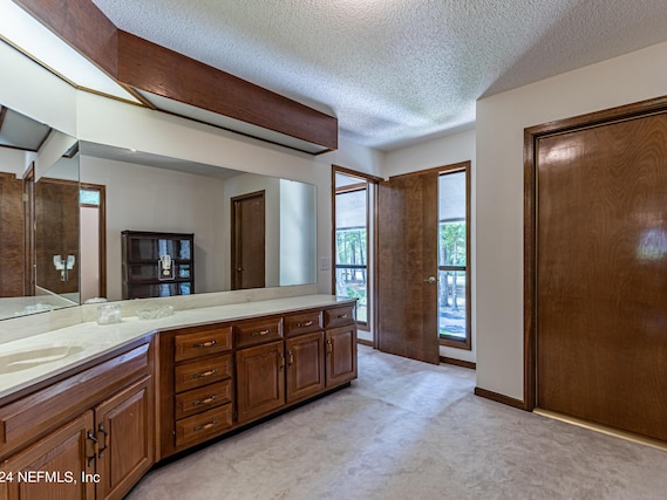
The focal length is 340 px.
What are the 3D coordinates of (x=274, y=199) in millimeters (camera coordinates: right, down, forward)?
(-521, -453, 3088)

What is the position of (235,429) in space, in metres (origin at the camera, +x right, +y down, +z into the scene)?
(-0.64, 1.18, 2.27)

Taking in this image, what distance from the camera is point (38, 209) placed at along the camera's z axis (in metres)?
1.84

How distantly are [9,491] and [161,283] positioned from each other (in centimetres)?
148

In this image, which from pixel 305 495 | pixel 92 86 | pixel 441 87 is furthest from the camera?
pixel 441 87

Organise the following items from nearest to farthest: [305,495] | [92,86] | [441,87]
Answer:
[305,495] < [92,86] < [441,87]

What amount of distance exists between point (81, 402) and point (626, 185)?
10.5 feet

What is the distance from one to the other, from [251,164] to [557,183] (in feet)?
7.93

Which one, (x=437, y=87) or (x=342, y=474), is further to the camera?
(x=437, y=87)

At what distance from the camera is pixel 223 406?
7.15 feet

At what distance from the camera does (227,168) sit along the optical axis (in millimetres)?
2763

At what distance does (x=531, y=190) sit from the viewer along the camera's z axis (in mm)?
2579

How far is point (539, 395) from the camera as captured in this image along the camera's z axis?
2.58 metres

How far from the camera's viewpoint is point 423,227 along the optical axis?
12.6 feet

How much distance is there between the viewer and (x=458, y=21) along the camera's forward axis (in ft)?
6.12

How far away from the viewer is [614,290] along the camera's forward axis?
7.36 feet

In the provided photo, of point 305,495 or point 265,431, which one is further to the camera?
point 265,431

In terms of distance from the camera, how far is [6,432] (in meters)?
1.09

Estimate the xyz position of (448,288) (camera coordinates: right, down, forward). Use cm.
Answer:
(133, 44, 389)

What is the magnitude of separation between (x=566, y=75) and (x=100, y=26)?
295 cm

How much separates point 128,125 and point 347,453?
2.51 m

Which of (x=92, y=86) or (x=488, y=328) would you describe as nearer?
(x=92, y=86)

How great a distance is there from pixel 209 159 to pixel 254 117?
476mm
